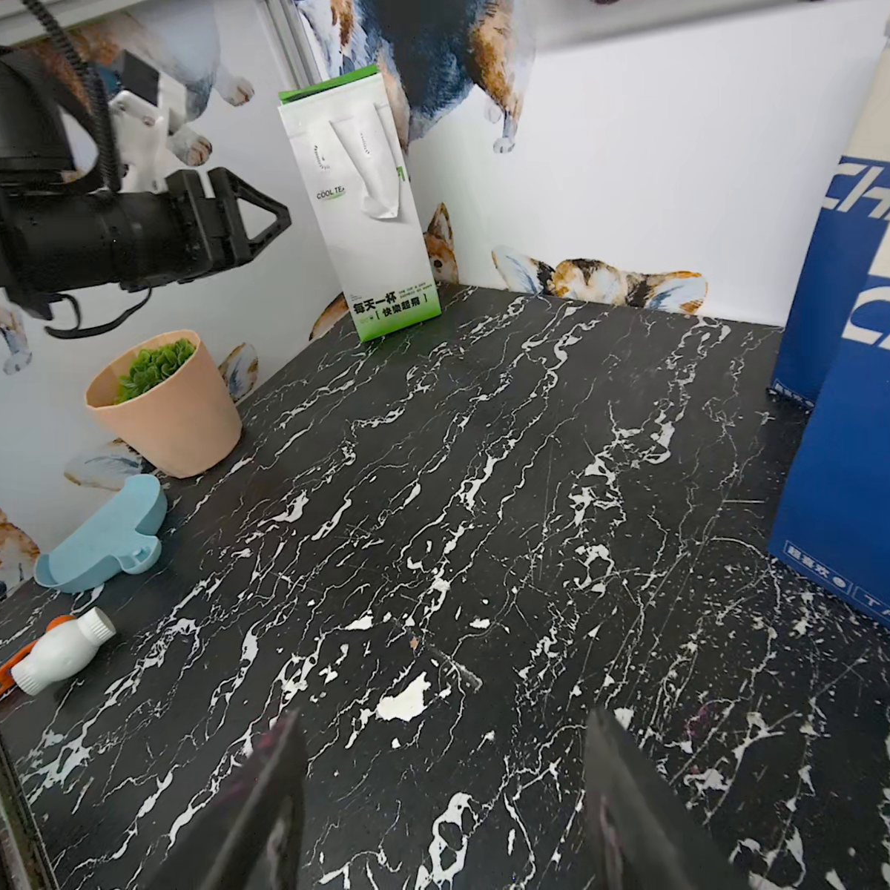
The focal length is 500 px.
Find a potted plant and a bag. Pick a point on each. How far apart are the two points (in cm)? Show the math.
Potted plant: pixel (159, 397), depth ≈ 51.6 cm
Bag: pixel (337, 119), depth ≈ 54.9 cm
Offset across the image ≈ 33.9 cm
Depth offset = 54.9 - 51.6 = 3.3 cm
Total distance = √(offset across the image² + depth offset²) = √(33.9² + 3.3²) = 34.1 cm
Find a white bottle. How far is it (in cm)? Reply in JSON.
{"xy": [64, 647], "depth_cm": 42.6}
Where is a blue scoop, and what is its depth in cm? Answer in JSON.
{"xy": [114, 545], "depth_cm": 51.2}
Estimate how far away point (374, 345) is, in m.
0.690
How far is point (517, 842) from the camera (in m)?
0.279
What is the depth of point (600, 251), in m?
0.610
